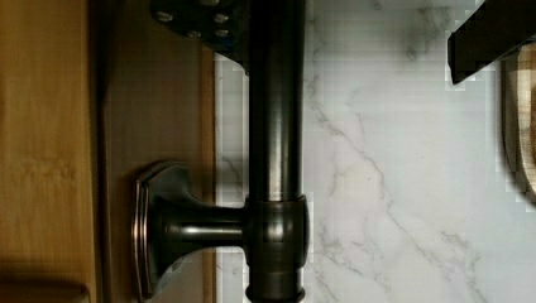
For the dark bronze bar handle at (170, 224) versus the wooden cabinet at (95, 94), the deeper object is the dark bronze bar handle.
